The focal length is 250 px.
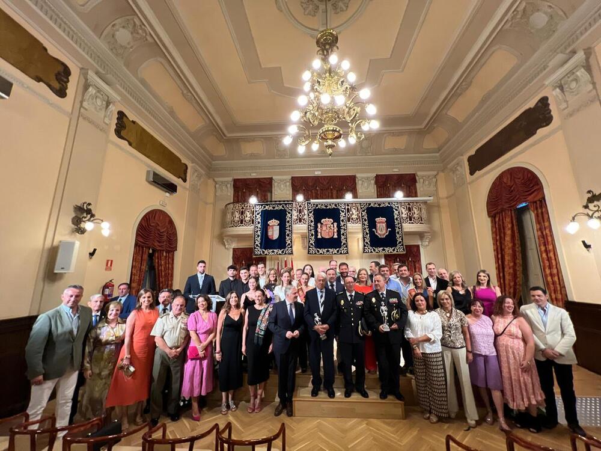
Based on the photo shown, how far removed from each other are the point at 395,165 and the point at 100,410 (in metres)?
8.71

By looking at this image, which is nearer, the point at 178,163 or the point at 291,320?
the point at 291,320

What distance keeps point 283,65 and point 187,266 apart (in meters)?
5.69

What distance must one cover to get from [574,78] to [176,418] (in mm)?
7349

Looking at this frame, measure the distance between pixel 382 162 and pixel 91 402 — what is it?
853 centimetres

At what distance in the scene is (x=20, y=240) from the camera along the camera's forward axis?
3111mm

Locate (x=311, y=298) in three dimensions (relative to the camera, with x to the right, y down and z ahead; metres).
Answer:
(0.13, 0.93, 3.19)

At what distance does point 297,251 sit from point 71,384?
6.10 m

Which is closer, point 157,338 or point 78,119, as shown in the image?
point 157,338

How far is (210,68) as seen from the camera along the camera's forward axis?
216 inches

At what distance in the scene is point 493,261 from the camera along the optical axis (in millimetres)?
5848

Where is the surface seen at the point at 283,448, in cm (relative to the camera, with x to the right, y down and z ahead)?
(-11, 143, 160)

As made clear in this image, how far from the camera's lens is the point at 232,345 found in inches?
121

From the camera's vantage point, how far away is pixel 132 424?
9.13 ft

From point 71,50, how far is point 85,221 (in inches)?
103

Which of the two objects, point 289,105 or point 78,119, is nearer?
point 78,119

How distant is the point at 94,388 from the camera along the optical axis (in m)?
2.67

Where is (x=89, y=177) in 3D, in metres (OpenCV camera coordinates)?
(-3.41, -0.78, 4.07)

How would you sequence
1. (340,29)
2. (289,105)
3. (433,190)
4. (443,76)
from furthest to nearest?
(433,190), (289,105), (443,76), (340,29)

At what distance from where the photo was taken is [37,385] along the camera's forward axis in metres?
2.42

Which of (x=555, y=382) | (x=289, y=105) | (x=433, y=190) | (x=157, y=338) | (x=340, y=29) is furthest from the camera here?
(x=433, y=190)

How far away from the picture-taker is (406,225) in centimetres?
744

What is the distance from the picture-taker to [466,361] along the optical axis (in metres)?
2.75
